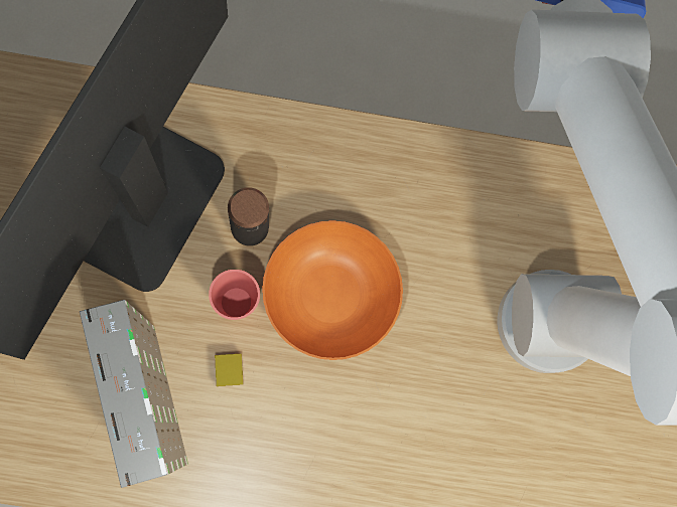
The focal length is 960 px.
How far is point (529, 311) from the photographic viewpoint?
123.8 cm

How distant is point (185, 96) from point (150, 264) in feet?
0.822

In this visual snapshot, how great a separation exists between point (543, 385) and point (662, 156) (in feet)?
1.651

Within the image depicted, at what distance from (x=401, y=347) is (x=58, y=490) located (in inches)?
19.58

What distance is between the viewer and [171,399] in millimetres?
1298

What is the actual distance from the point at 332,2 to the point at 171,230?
928 mm

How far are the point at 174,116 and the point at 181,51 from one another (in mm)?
231

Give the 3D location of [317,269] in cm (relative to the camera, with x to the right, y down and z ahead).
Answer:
(-2.9, 2.2, 135.2)

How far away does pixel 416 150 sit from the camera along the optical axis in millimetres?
1397

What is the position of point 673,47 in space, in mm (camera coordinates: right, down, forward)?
(740, -455, 2124)

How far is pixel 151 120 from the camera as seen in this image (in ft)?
3.881

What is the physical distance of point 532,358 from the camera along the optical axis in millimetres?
1321

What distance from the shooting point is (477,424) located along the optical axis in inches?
52.53

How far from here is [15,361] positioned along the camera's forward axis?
130.2 centimetres

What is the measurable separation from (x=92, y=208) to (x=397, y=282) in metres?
0.423

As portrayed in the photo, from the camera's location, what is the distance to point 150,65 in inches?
42.01

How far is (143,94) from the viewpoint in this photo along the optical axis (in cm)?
109.6

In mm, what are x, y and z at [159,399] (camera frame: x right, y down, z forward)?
(-211, 173, 1137)
